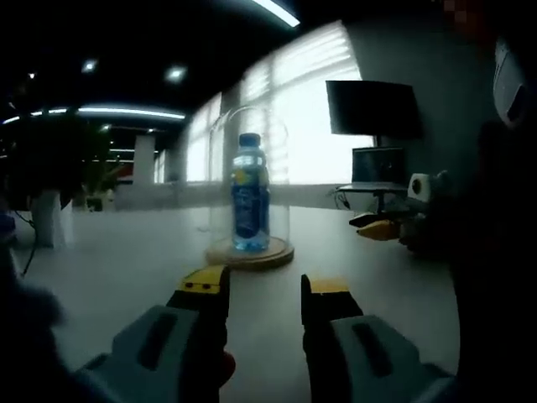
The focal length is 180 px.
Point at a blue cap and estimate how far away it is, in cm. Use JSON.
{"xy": [248, 138], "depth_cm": 30.8}
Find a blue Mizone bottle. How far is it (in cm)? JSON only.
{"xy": [250, 195], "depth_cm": 29.5}
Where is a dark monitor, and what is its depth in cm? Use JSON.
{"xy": [373, 108], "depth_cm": 87.7}
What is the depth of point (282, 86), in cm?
191.0
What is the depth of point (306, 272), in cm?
25.0
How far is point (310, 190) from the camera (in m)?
1.71
